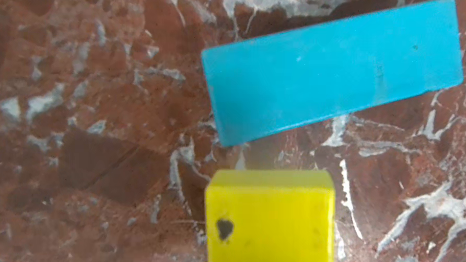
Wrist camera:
Measure longest side of the teal-blue rectangular block at pixel [333, 70]. Report lengths in cm. Answer in JSON. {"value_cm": 9.0}
Which is closer to where the photo was taken from, the flat yellow rectangular block at pixel [268, 241] or the teal-blue rectangular block at pixel [333, 70]? Answer in JSON. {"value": "flat yellow rectangular block"}
